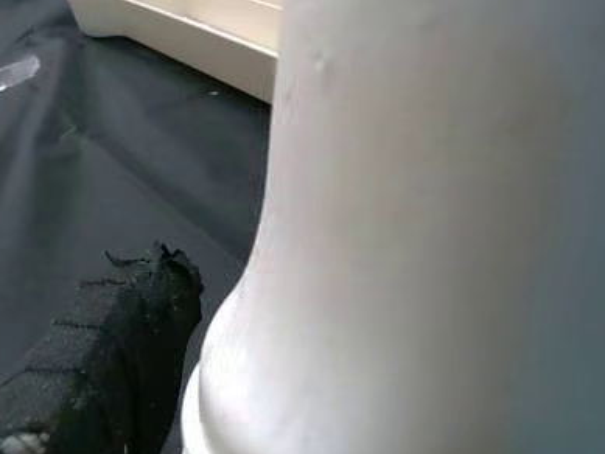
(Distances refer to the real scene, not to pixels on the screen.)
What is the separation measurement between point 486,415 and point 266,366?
0.02 m

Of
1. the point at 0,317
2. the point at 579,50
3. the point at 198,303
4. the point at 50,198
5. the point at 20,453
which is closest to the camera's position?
the point at 579,50

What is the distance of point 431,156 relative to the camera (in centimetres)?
4.9

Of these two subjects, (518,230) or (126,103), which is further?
(126,103)

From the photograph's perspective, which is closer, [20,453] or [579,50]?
[579,50]

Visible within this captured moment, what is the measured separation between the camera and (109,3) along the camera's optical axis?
0.50 meters

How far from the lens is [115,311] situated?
81mm

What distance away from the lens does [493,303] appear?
5.2cm

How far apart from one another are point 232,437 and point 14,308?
25.0cm

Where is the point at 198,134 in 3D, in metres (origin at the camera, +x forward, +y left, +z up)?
(0.379, 0.061, 0.055)

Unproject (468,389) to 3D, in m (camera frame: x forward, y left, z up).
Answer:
(0.054, -0.014, -0.014)

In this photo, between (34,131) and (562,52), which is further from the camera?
(34,131)

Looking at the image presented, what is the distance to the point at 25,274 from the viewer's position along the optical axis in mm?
303

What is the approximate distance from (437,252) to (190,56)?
424 millimetres

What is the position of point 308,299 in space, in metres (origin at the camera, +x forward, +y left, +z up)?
(0.059, -0.001, -0.007)

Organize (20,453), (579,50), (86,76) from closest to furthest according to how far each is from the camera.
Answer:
1. (579,50)
2. (20,453)
3. (86,76)

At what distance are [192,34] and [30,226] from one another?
17.7 centimetres

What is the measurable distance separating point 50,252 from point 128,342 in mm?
252

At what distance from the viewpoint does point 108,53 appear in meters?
0.49

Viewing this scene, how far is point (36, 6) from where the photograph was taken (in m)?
0.61

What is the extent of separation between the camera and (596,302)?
0.05 metres

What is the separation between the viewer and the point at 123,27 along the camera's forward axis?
509mm

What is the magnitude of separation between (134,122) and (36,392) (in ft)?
1.15
